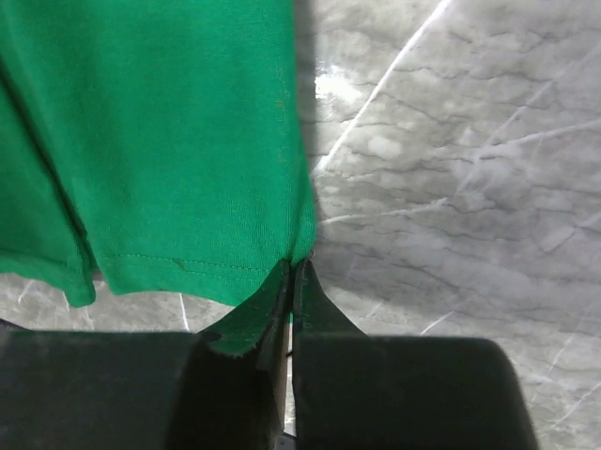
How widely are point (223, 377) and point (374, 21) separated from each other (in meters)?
0.093

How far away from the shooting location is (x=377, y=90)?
10.6 centimetres

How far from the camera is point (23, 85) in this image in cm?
14.0

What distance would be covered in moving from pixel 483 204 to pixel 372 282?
0.052 m

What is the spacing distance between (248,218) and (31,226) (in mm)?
120

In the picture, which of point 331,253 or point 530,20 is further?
point 331,253

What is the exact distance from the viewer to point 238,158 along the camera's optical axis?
0.443ft

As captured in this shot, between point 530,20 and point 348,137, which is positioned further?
point 348,137

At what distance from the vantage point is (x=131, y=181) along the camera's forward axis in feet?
0.508

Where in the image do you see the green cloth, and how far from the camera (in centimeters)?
[168,140], 14.0 centimeters

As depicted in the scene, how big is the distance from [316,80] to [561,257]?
9.6cm

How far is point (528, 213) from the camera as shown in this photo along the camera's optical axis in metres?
0.113

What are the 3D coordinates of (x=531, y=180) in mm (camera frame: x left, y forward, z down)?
(-66, 108, -13)

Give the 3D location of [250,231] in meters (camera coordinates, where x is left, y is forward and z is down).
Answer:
(0.023, 0.151, 0.003)

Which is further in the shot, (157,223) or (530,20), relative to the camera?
(157,223)

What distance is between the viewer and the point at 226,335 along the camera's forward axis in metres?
0.075

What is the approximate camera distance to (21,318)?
252 mm

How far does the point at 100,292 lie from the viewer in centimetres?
20.5
